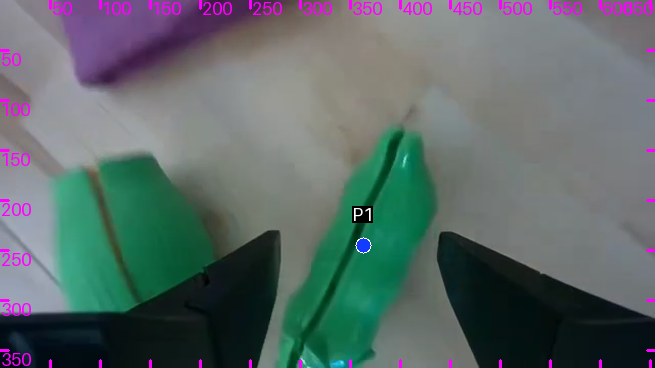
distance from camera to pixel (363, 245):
11 cm.
